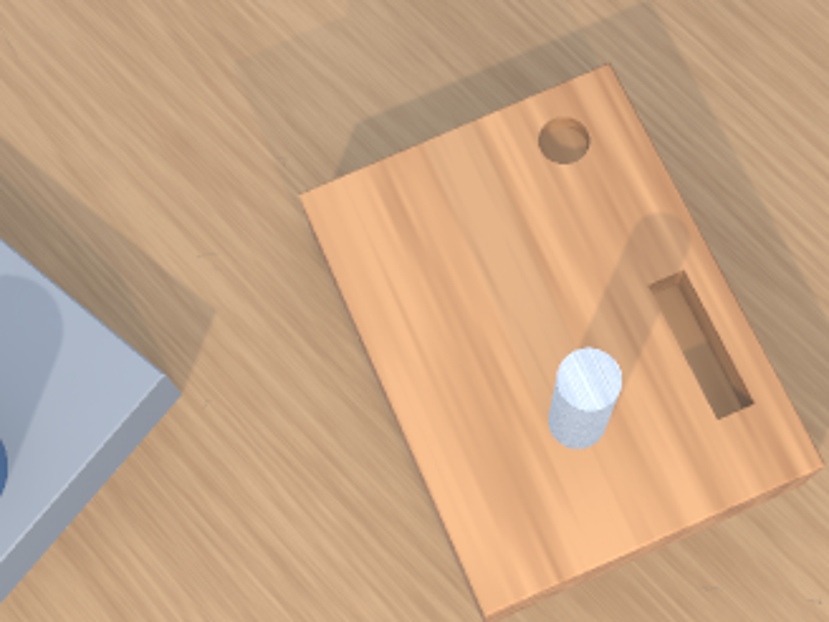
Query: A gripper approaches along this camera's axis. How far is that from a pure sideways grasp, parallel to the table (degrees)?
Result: 73
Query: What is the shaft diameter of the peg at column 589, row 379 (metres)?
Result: 0.011
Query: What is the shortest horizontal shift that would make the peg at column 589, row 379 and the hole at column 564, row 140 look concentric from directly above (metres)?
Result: 0.058
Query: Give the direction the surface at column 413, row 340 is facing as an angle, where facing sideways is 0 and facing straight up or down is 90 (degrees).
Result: 90
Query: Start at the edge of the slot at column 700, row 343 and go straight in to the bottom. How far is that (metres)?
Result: 0.010
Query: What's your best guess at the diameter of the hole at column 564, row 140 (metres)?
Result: 0.010
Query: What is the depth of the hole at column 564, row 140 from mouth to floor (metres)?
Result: 0.005
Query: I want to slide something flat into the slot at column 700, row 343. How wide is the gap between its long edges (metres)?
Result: 0.008
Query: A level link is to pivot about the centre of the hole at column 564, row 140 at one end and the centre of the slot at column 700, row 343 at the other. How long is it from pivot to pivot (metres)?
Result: 0.050
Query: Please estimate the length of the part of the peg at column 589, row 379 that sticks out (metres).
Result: 0.033
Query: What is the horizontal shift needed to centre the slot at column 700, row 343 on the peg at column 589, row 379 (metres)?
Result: 0.029
